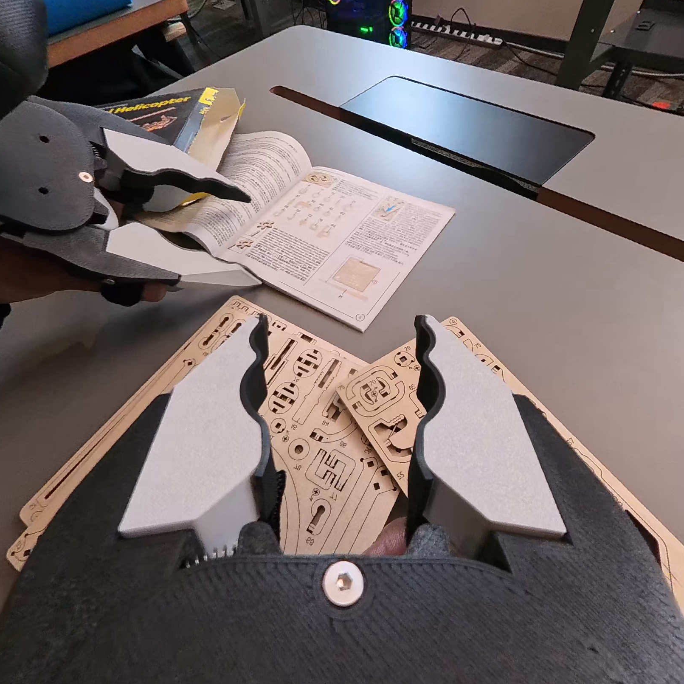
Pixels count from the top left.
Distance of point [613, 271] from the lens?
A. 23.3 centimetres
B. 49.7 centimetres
A
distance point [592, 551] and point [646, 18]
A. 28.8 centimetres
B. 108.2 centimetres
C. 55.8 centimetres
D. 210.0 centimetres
D
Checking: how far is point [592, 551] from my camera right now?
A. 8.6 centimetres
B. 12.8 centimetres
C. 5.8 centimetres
C
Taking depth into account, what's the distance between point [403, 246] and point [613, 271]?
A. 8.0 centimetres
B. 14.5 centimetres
B
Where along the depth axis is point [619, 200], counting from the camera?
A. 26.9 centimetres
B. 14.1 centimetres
A
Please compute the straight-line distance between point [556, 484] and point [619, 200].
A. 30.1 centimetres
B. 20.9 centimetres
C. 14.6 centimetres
A
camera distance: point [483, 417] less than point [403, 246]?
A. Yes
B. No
A
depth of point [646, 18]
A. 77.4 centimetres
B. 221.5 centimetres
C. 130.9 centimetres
C
